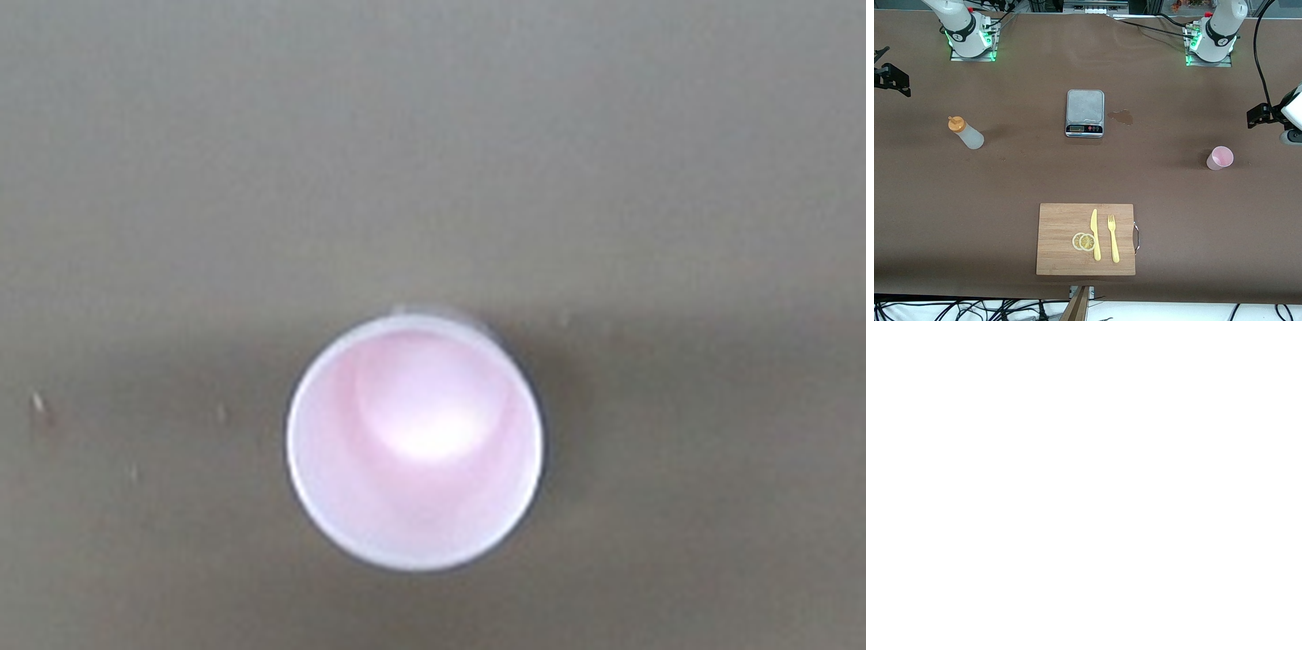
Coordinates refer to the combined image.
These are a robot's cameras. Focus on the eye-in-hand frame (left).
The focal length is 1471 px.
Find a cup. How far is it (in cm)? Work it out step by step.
Position in the image: (414, 444)
Edge pixels: (285, 444), (542, 444)
Span in the image = 542 − 285 = 257 px
Physical span ≈ 8.5 cm
Distance from the camera = focal length × physical span ÷ span in the image = 1471 × 8.5 ÷ 257 = 48.7 cm
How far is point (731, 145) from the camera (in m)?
0.50
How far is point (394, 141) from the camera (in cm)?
49.7
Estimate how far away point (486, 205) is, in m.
0.50
